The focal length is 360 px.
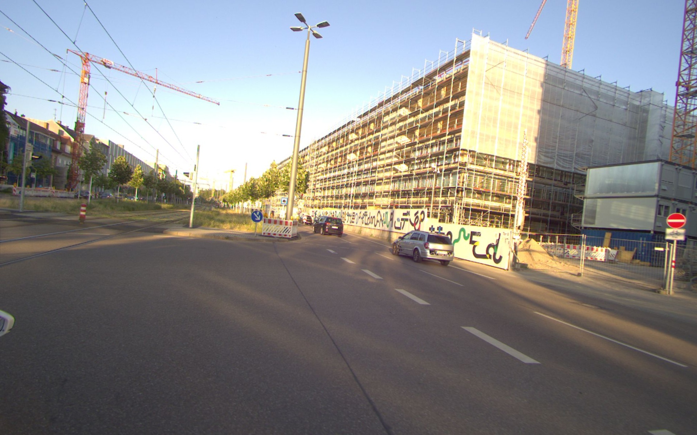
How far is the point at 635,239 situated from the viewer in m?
30.5

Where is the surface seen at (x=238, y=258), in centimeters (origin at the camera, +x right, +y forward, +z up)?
(-336, 1080, -91)

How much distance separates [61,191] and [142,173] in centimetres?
1892

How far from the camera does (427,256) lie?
16.2m

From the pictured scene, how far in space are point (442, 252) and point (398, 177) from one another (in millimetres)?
36363

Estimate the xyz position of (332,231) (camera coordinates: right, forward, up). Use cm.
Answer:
(-142, 2952, -33)

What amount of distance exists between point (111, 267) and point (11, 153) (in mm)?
65518

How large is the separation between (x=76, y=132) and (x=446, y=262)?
77.1m

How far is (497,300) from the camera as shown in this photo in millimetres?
9164

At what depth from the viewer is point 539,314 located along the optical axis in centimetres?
814

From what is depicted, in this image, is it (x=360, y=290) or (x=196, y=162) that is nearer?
(x=360, y=290)

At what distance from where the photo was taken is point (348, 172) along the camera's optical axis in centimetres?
6872

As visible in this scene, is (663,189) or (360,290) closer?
(360,290)

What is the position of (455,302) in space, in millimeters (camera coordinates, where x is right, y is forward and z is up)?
(2361, 8064, -1643)

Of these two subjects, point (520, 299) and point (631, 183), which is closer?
point (520, 299)

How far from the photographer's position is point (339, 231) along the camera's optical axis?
2974 cm

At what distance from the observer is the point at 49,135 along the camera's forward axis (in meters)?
74.5

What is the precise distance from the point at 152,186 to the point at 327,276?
58.6m

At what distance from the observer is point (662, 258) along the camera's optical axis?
1178 inches

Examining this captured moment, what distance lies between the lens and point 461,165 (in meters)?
40.4

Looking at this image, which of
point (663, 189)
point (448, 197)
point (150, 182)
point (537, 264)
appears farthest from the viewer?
point (150, 182)

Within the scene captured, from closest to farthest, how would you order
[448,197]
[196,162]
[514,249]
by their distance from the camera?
[514,249] < [196,162] < [448,197]

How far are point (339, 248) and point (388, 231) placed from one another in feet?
53.3
